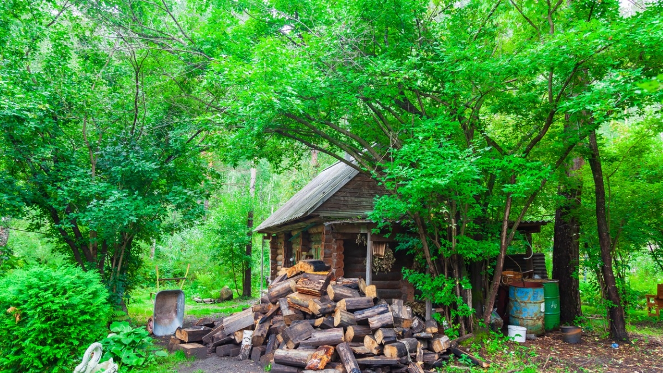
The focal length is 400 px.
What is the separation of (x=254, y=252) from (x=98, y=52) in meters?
14.6

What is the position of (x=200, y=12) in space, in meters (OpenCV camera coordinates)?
(-3.42, -4.53, 10.41)

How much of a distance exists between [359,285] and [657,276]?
2002 centimetres

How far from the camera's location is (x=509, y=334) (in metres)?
8.65

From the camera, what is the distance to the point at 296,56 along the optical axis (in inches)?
319

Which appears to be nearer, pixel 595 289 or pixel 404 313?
pixel 404 313

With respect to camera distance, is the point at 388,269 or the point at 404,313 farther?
the point at 388,269

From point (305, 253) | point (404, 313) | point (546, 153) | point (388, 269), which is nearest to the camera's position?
point (404, 313)

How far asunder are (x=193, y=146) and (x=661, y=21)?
32.7 feet

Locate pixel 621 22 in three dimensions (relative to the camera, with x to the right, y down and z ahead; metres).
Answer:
(4.33, -2.44, 5.96)

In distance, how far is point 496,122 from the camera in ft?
35.8

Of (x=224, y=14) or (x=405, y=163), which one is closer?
(x=405, y=163)

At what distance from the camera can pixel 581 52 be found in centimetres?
604

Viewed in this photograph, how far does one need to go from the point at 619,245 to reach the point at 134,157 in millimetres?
11730

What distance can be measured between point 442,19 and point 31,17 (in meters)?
10.0

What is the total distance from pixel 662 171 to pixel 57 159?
13.9 meters

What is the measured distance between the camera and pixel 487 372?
259 inches

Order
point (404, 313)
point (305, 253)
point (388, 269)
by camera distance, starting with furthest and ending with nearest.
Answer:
point (305, 253)
point (388, 269)
point (404, 313)

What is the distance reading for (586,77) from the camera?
26.2 feet

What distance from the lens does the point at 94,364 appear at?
536cm

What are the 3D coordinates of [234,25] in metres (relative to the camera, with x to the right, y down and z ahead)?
(-2.25, -3.72, 9.26)

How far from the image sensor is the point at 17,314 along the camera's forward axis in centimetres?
561

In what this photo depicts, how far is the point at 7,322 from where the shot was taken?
18.2ft
